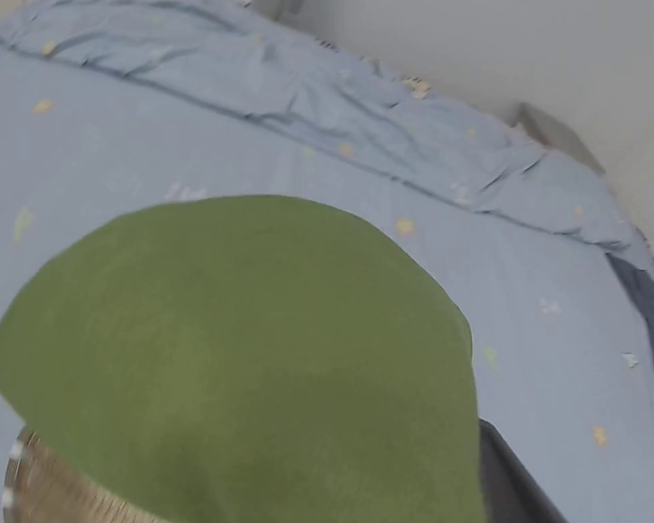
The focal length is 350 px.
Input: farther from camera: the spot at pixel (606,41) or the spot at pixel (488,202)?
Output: the spot at pixel (606,41)
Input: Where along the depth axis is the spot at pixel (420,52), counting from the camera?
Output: 1.37 metres
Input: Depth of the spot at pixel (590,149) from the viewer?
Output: 1.31 metres
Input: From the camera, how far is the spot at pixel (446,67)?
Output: 1.39 metres
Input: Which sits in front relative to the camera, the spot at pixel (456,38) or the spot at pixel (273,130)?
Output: the spot at pixel (273,130)
